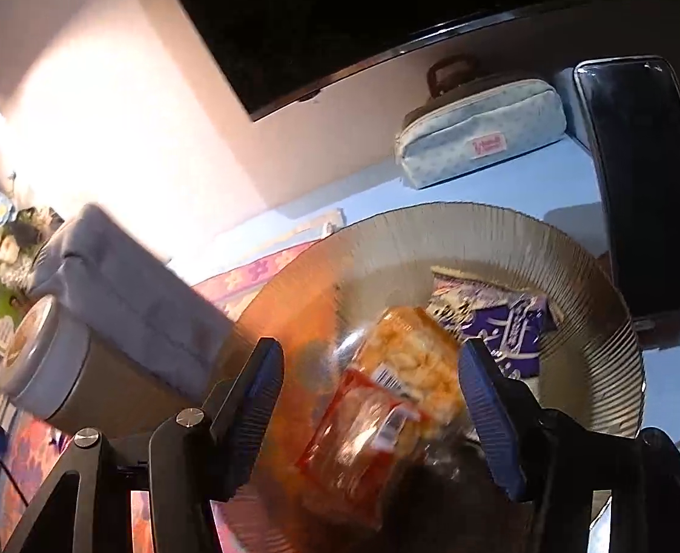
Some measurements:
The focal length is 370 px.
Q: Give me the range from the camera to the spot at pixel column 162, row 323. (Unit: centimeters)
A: Approx. 23.0 centimeters
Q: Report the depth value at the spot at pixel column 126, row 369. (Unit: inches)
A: Approx. 7.5 inches
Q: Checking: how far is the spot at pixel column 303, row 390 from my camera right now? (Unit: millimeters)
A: Approx. 283 millimeters
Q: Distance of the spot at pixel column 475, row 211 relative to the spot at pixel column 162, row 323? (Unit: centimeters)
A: Approx. 23.0 centimeters
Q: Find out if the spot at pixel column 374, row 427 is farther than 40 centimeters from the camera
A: No
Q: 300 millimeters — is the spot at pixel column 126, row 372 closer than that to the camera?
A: Yes
